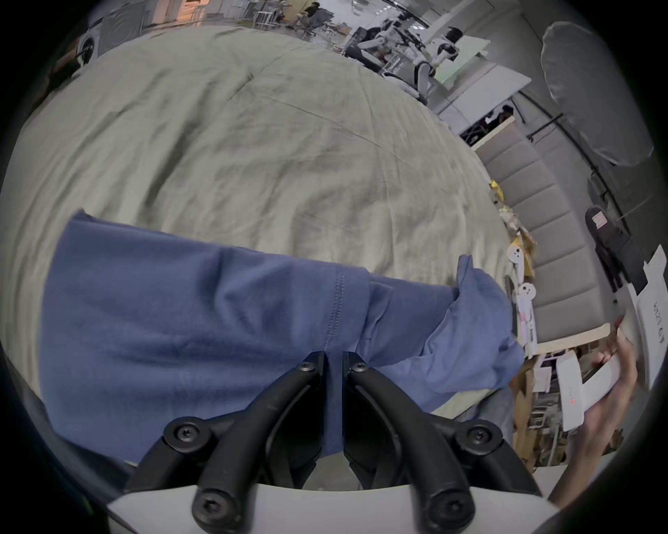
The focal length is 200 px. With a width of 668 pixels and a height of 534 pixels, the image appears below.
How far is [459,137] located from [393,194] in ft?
3.486

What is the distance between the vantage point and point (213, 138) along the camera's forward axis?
0.425ft

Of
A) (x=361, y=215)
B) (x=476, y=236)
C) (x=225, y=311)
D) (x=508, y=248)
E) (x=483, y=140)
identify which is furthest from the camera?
(x=483, y=140)

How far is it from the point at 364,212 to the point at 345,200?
0.87 inches

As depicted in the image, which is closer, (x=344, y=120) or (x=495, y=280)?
(x=344, y=120)

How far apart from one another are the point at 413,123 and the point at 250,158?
0.485 meters

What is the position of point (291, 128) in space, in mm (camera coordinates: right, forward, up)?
(-47, 178, 152)

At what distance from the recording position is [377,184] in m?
0.213

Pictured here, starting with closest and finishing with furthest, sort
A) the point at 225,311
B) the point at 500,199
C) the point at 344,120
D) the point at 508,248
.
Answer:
the point at 225,311
the point at 344,120
the point at 508,248
the point at 500,199

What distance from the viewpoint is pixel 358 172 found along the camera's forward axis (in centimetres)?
20.4

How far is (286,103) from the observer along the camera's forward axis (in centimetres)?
19.2

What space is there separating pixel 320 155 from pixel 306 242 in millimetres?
103

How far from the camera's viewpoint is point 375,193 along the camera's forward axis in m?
0.206

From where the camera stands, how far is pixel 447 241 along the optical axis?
10.19 inches

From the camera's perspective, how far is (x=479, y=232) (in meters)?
0.360

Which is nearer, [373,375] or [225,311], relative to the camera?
[373,375]

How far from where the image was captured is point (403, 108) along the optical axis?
43.7 centimetres

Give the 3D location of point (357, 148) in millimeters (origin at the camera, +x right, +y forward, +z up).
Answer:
(29, 221, 151)

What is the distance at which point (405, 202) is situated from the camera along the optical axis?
23.1 centimetres

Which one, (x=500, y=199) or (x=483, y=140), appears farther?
(x=483, y=140)

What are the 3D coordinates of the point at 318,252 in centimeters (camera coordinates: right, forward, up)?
(-1.2, 15.4, 1.2)

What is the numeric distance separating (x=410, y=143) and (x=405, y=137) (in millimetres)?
17

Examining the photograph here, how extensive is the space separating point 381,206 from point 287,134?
12.6cm
